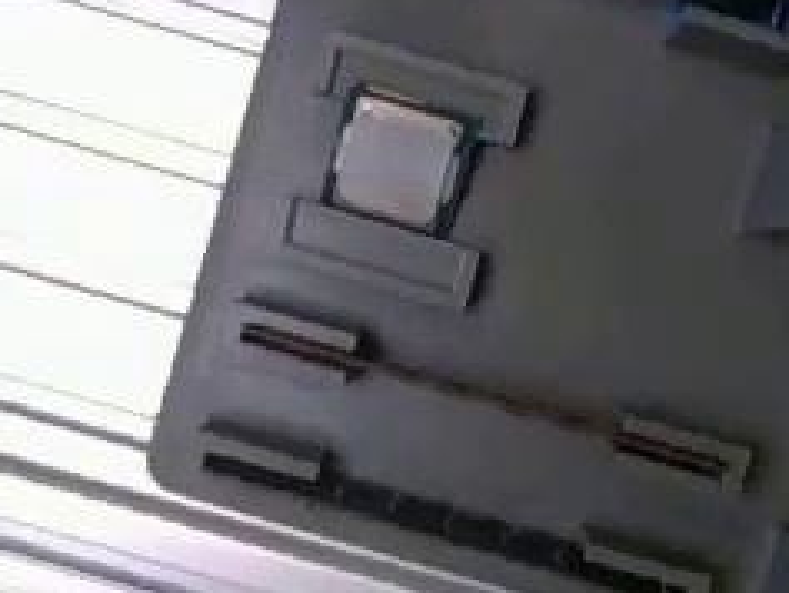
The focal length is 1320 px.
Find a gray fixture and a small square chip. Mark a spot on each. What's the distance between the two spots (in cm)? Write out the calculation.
Gray fixture: pixel (587, 288), depth ≈ 37.0 cm
Small square chip: pixel (397, 161), depth ≈ 36.1 cm
Gap in the image plane ≈ 6.3 cm
Depth gap = 37.0 - 36.1 = 0.9 cm
Distance = sqrt(gap in the image plane^2 + depth gap^2) = sqrt(6.3^2 + 0.9^2) = 6.4 cm
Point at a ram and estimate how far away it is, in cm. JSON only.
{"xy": [487, 394], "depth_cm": 36.7}
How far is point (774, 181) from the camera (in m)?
0.348
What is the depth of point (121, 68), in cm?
37.7
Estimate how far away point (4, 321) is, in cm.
37.7
